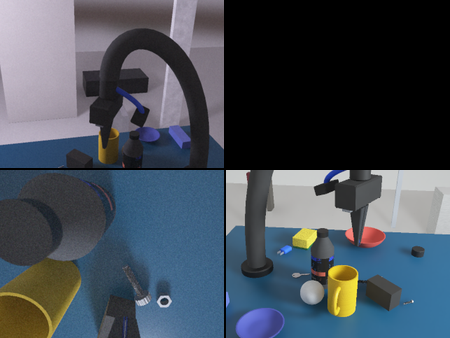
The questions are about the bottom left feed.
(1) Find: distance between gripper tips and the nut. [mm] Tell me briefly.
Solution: approx 141 mm
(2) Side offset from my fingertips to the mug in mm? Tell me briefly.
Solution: Roughly 125 mm to the left.
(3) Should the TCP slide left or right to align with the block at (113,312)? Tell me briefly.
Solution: Left, that's it.
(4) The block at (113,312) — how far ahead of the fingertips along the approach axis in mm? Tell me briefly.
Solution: Still 83 mm.
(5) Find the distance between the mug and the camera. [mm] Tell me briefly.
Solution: Somewhere near 212 mm.
